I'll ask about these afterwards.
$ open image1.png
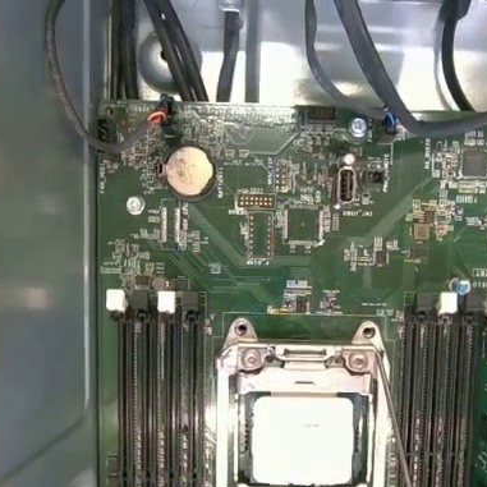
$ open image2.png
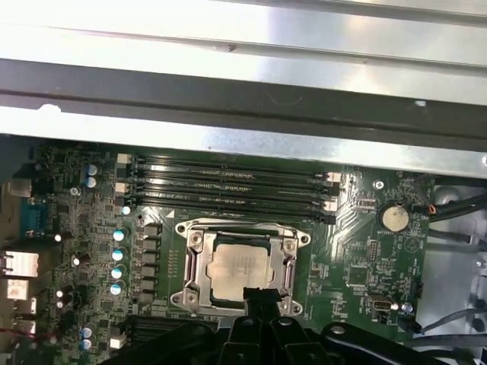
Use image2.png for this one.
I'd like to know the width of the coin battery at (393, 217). roughly 2.4cm
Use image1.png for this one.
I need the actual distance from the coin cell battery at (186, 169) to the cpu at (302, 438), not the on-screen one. roughly 12.6cm
